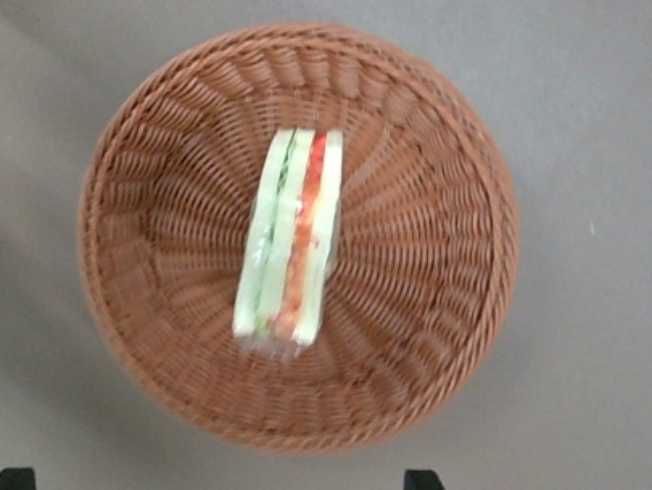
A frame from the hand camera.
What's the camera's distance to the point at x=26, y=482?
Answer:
About 5.3 in from the camera.
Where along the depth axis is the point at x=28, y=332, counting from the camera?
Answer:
Roughly 19.4 in from the viewpoint.
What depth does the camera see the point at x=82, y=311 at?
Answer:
About 19.2 in from the camera.
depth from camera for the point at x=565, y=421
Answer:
The camera is 19.4 in from the point at x=565, y=421.
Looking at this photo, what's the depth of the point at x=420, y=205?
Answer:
The point at x=420, y=205 sits about 17.5 in away.
